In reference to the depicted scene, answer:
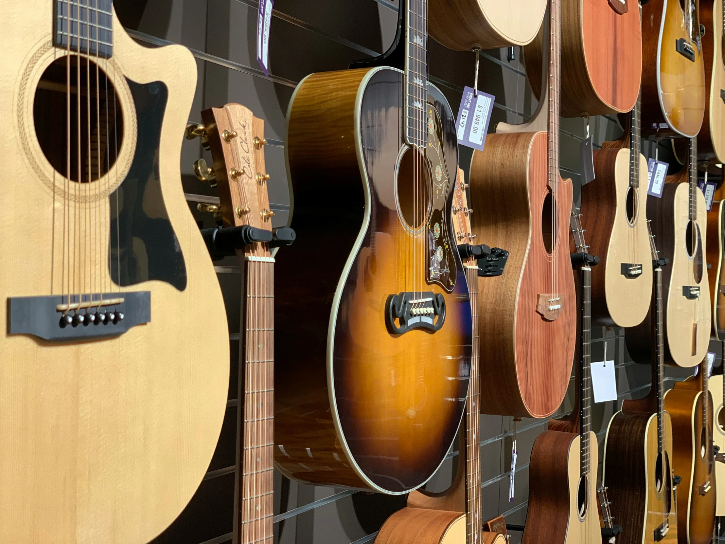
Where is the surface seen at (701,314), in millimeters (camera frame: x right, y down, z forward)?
(1233, 155, 2645)

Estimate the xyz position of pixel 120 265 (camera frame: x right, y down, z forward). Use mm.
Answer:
(-246, -6, 740)

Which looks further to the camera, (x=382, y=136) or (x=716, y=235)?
(x=716, y=235)

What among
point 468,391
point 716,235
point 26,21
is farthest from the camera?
point 716,235

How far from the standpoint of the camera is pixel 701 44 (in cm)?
265

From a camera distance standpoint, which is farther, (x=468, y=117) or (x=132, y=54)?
(x=468, y=117)

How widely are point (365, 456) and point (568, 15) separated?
1.21 meters

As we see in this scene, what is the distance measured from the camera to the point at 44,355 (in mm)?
666

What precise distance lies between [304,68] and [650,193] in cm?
150

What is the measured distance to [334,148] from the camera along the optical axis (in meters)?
1.02

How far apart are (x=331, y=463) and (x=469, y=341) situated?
15.8 inches

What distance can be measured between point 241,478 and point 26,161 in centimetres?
47

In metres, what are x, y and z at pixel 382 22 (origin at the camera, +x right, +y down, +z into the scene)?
(0.05, -0.55, 1.61)

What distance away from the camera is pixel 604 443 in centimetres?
238

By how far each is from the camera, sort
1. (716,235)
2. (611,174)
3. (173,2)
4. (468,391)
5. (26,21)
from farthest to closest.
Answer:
(716,235) > (611,174) > (468,391) > (173,2) > (26,21)

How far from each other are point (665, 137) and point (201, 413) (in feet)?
6.83

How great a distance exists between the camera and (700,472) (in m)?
2.72

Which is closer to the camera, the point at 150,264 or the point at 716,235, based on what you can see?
the point at 150,264

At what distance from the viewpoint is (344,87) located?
3.38 feet

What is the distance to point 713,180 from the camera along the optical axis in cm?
339

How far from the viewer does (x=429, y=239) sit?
119 centimetres

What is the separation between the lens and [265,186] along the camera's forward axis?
0.98m

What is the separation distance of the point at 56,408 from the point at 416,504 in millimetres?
878
